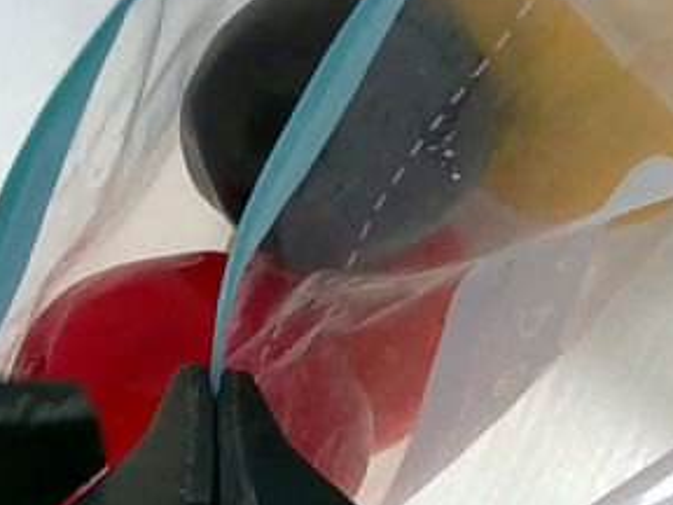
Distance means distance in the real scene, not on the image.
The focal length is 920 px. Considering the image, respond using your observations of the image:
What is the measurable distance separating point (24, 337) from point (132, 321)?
0.02 m

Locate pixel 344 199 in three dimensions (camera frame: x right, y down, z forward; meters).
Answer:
(0.001, -0.011, 0.187)

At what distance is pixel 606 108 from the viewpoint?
0.805ft

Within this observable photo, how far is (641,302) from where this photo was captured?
0.876 feet

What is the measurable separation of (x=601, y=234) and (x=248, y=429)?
0.18m

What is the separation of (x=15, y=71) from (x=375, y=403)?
8.74 inches

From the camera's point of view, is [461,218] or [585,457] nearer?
[461,218]

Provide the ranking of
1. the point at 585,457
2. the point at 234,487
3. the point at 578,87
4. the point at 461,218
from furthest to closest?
the point at 585,457 → the point at 578,87 → the point at 461,218 → the point at 234,487

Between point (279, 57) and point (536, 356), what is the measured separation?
13.7cm

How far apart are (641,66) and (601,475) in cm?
11.9

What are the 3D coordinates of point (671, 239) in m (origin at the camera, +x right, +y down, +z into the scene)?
(0.090, -0.003, 0.261)

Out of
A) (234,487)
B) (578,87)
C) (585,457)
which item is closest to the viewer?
(234,487)

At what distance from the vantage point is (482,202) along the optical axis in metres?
0.22

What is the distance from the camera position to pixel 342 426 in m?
0.18

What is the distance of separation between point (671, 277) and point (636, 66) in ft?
0.19

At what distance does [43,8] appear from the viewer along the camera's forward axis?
327 mm

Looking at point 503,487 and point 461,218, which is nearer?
point 461,218

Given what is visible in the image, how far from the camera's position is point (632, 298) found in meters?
0.27

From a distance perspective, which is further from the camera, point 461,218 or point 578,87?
point 578,87

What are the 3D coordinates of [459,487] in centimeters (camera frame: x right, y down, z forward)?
(3.9, 7.6, 30.2)

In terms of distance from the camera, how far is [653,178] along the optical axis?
0.26 metres

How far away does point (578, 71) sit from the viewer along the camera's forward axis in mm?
241

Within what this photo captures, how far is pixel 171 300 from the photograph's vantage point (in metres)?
0.17
